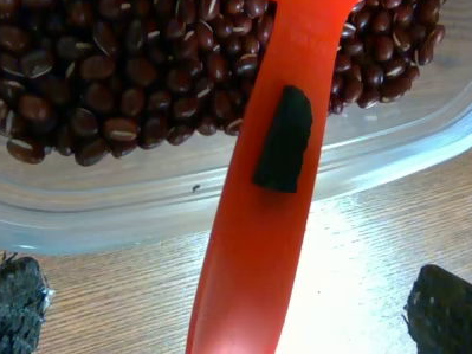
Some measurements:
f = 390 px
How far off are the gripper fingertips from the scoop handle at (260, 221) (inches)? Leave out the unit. 1.3
